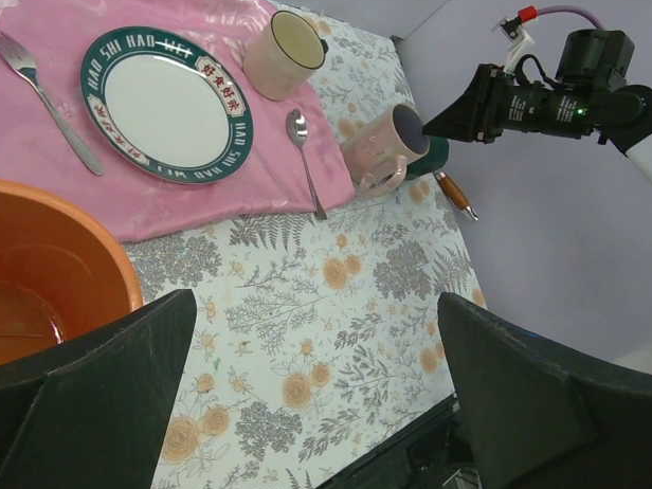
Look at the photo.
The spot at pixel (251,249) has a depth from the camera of 51cm.
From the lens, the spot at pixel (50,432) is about 7cm away.
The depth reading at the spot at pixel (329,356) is 54cm.
